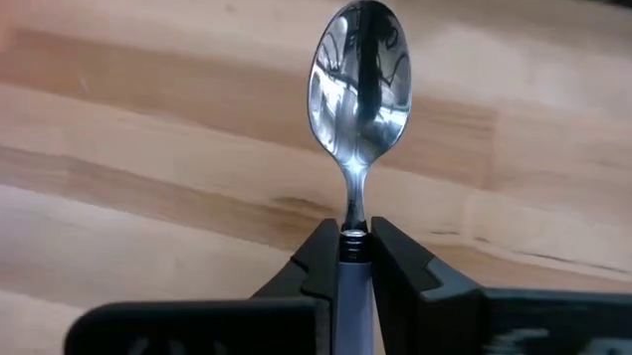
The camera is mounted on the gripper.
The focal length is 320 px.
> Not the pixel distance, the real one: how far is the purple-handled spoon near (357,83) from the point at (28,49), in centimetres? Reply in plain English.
Approximately 16.6 cm.
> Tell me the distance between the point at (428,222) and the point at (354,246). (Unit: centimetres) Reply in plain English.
I get 6.0 cm.
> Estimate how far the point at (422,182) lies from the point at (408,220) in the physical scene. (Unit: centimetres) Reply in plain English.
1.8 cm
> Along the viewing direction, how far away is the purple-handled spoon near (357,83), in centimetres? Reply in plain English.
10.2 cm from the camera.
